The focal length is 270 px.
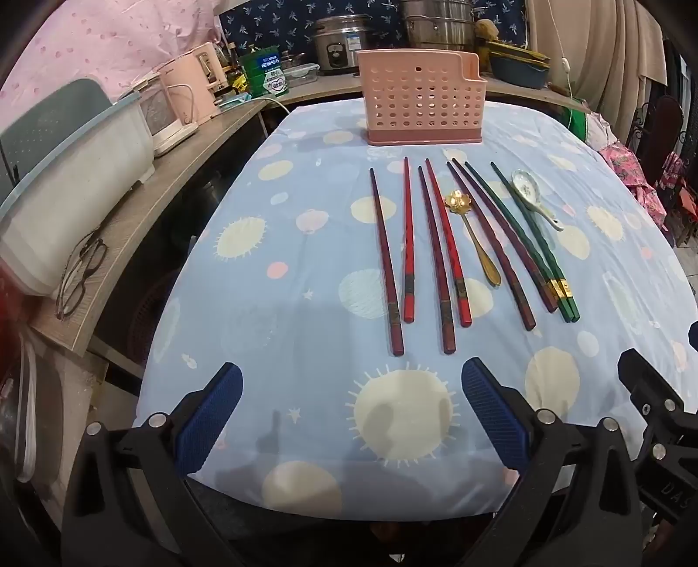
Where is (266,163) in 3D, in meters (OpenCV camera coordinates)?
(-0.129, -0.185, 0.374)

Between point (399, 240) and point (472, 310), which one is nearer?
point (472, 310)

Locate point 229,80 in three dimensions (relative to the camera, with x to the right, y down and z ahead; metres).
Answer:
(-0.497, -0.837, 0.788)

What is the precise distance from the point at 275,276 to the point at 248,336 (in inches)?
2.36

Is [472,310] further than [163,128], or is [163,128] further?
[163,128]

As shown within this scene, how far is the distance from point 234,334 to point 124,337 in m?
0.504

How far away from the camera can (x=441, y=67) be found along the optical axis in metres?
0.250

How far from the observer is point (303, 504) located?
119 millimetres

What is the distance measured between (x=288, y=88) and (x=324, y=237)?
0.837m

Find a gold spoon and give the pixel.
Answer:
(473, 237)

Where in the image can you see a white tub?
[65, 174]

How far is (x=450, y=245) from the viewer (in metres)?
0.219

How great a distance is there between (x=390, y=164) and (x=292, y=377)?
0.906ft

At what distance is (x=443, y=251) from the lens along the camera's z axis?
0.221 m

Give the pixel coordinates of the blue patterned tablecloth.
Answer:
(305, 340)

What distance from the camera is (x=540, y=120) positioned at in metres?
0.421

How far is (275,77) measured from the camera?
62.5 cm

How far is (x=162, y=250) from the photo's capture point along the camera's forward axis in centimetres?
60.5

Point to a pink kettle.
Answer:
[196, 87]

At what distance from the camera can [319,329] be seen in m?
0.194

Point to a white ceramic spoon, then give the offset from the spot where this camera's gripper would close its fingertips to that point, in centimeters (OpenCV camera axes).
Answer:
[530,194], offset (21.2, -13.8, 12.0)

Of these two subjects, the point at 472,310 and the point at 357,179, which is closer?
the point at 472,310

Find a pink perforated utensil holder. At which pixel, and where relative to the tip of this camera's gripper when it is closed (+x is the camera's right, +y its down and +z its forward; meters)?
(420, 96), offset (0.097, -0.288, 0.161)
